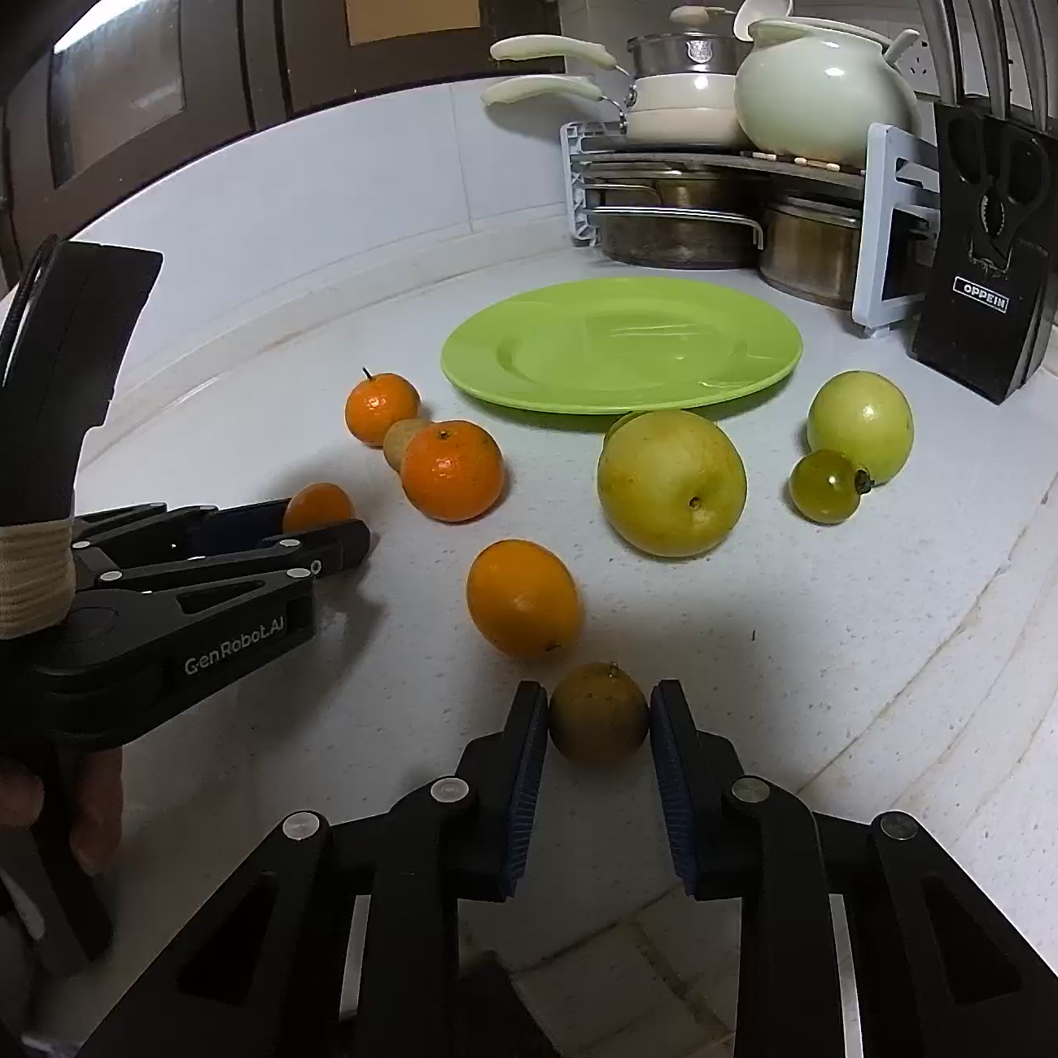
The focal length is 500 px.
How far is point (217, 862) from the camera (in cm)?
10.2
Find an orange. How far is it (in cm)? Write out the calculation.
Pixel: (520, 592)
Opposite edges: (498, 542), (546, 653)
Size in the image = sqrt((546 - 498)**2 + (653 - 542)**2) = 121 px
True size ~ 3.6 cm
Depth = focal length * true size / size in the image = 500 * 3.6 / 121 = 14.9 cm
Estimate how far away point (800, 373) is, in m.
0.27
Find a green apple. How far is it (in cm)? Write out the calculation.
Pixel: (670, 479)
Opposite edges: (597, 483), (746, 483)
Size in the image = 746 - 597 = 149 px
True size ~ 4.8 cm
Depth = focal length * true size / size in the image = 500 * 4.8 / 149 = 16.1 cm
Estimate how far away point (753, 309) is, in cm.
30.3
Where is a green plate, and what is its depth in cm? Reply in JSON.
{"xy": [592, 347], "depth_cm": 29.8}
